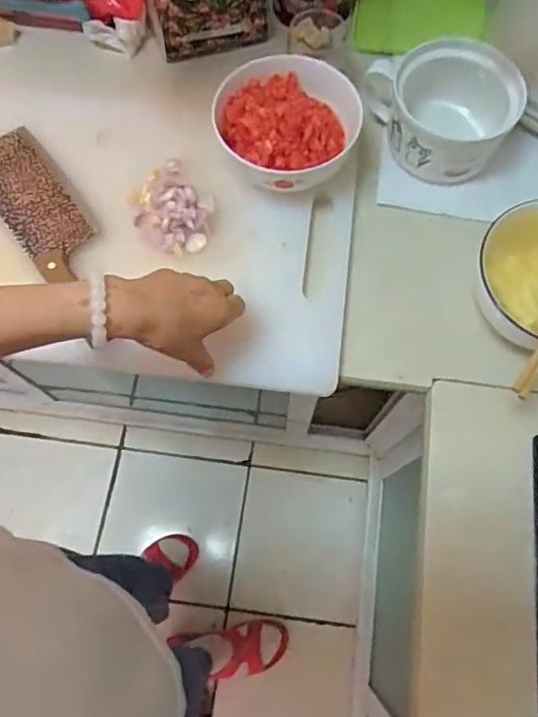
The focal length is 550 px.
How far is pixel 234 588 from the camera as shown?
1.185 metres

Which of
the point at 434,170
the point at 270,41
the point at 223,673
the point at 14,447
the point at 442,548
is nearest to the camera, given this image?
the point at 442,548

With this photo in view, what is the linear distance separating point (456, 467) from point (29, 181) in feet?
1.727

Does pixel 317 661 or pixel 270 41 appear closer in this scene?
pixel 270 41

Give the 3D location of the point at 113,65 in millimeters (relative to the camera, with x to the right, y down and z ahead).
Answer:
(-191, -361, 680)

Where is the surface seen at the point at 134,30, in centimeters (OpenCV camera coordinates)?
(-15.8, -38.6, 64.7)

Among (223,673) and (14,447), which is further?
(14,447)

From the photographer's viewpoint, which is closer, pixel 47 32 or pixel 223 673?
pixel 47 32

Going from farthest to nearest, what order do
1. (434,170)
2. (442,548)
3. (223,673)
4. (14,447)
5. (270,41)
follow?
1. (14,447)
2. (223,673)
3. (270,41)
4. (434,170)
5. (442,548)

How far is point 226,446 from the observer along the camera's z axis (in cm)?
123.5

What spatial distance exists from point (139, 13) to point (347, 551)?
3.371 ft

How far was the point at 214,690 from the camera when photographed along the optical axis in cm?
106.9

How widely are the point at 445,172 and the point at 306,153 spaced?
0.155 m

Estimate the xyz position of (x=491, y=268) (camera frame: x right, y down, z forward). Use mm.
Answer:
(211, -86, 512)

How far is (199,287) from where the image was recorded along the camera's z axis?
0.453 metres

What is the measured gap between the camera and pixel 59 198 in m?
0.583

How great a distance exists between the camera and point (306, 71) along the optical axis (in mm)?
573

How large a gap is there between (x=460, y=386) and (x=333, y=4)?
49.5cm

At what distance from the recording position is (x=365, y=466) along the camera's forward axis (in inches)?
47.50

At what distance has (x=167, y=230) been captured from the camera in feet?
1.849

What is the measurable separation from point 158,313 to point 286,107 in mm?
281

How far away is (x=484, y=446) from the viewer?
518 mm

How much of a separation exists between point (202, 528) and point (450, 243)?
0.890 m
